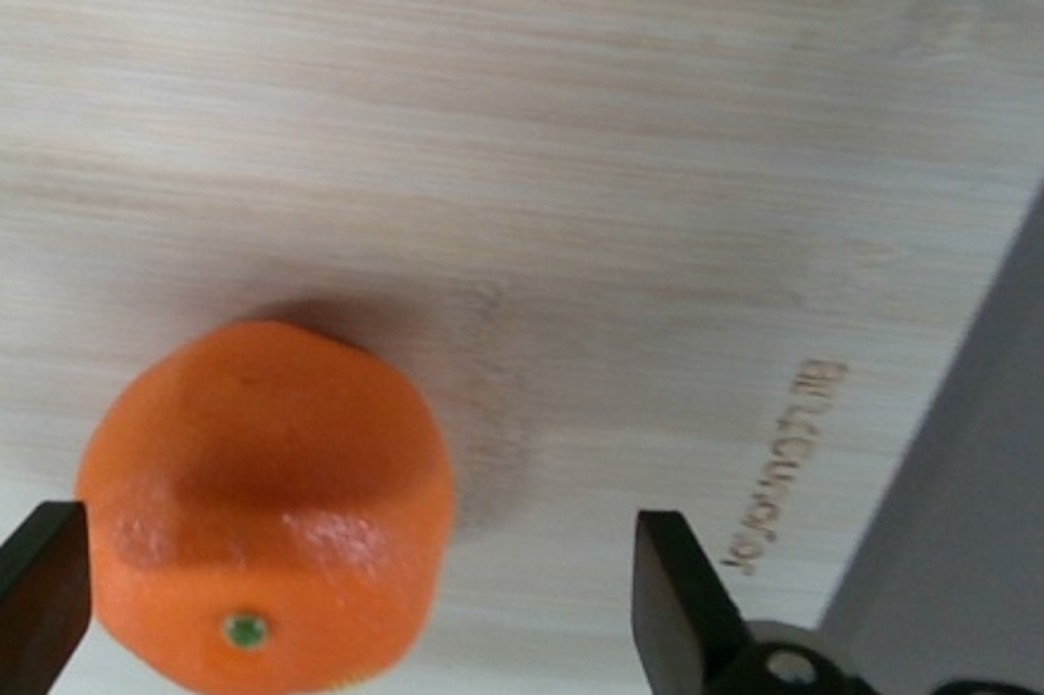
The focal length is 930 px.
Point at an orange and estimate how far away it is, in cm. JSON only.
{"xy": [266, 488], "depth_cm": 15.7}
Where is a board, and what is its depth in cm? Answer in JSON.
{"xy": [670, 194], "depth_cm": 18.0}
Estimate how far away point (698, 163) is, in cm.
17.7
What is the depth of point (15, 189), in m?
0.185
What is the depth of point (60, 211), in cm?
18.7
